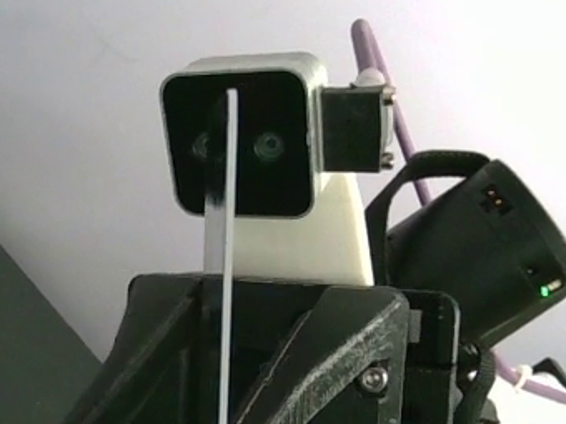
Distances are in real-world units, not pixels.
measured distance the spot at pixel (12,208) to the spot at pixel (55,148): 3.4 in.
camera depth of the spot at pixel (55,148): 26.7 in.
range to the spot at pixel (12,208): 27.3 in.
the spot at pixel (177,54) observed depth: 25.9 in.
